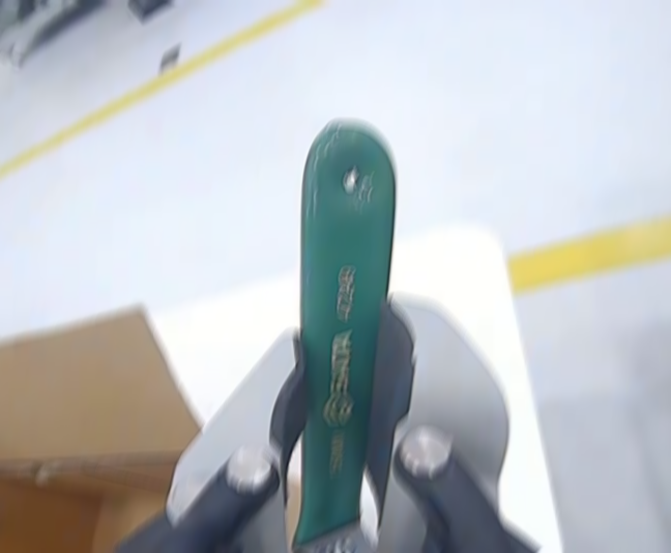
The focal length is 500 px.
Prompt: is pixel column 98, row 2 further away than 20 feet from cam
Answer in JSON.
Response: {"result": false}

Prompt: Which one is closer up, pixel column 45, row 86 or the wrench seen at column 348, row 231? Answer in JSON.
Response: {"result": "wrench seen at column 348, row 231"}

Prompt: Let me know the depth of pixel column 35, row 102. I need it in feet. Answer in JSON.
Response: {"result_ft": 9.8}

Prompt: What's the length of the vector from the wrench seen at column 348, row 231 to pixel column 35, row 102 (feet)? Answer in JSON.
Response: {"result_ft": 11.4}

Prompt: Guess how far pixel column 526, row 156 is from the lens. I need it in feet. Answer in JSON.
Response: {"result_ft": 4.4}

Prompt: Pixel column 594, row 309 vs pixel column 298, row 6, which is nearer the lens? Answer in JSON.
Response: {"result": "pixel column 594, row 309"}

